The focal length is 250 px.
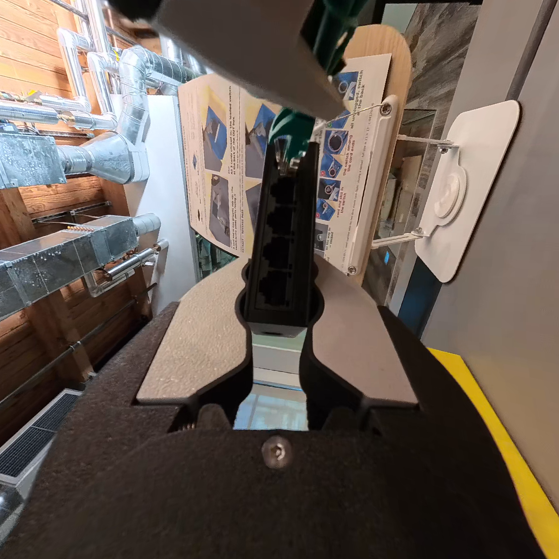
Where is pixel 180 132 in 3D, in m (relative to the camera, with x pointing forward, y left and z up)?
(2.536, 1.004, 1.496)

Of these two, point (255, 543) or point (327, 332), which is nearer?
point (255, 543)

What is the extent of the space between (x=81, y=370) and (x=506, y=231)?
3413mm

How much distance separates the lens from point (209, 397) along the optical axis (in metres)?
0.07

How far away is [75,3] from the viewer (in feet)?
6.65

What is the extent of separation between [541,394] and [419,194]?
260.4cm

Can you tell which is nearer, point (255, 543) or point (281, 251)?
point (255, 543)

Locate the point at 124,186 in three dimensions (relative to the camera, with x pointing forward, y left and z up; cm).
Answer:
(289.4, 178.6, 108.5)

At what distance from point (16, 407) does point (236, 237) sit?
324.0 centimetres

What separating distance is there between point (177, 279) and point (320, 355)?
140.31 inches

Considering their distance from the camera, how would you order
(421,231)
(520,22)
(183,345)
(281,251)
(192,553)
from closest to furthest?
(192,553) → (183,345) → (281,251) → (520,22) → (421,231)

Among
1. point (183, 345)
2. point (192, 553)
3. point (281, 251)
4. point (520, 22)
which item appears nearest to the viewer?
point (192, 553)

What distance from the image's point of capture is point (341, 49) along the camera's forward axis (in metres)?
0.07

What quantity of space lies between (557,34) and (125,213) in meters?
3.64

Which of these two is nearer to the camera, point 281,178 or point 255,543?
point 255,543

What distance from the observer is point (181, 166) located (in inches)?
105.13

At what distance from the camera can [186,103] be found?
0.47m

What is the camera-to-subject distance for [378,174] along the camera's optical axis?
29.4 cm

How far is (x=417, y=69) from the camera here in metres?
2.82

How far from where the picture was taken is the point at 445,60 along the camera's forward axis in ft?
7.00

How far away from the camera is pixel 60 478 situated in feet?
0.16

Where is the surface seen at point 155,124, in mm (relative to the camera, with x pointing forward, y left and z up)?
(2520, 1248, 1576)
